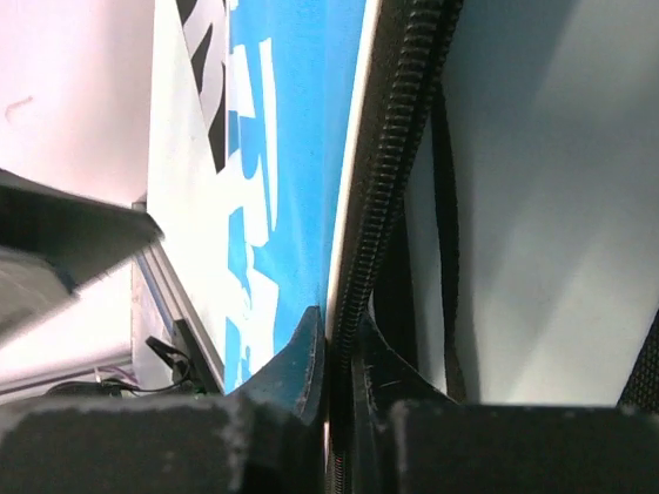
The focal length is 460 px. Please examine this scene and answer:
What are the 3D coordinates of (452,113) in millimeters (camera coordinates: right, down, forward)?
(42, -46, 157)

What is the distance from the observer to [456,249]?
6.35 inches

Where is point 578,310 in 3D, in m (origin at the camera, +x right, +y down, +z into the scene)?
(0.071, 0.018, 0.127)

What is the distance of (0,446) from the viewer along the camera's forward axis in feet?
0.107

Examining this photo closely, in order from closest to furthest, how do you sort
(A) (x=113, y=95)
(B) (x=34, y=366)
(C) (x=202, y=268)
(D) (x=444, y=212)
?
(D) (x=444, y=212), (C) (x=202, y=268), (A) (x=113, y=95), (B) (x=34, y=366)

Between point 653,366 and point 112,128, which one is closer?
point 653,366

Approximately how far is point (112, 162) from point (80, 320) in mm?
258

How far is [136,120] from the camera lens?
55.3cm

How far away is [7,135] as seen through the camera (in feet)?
1.624

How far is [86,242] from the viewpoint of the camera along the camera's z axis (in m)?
0.195

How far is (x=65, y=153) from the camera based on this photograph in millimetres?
534

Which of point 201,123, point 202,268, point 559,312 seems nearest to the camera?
point 559,312

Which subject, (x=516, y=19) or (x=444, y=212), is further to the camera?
(x=444, y=212)

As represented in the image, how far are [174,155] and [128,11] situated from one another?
177 mm

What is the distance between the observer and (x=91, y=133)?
0.535 m

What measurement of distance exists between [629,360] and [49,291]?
16.3cm

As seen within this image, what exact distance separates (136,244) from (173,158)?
0.880 feet

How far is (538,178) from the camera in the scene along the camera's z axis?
0.134 m

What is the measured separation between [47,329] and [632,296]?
73.0cm

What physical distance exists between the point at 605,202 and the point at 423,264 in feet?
0.229

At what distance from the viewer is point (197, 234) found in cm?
40.4

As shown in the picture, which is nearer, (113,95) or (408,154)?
(408,154)

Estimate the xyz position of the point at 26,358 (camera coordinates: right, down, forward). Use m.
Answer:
(-0.439, 0.162, 0.667)
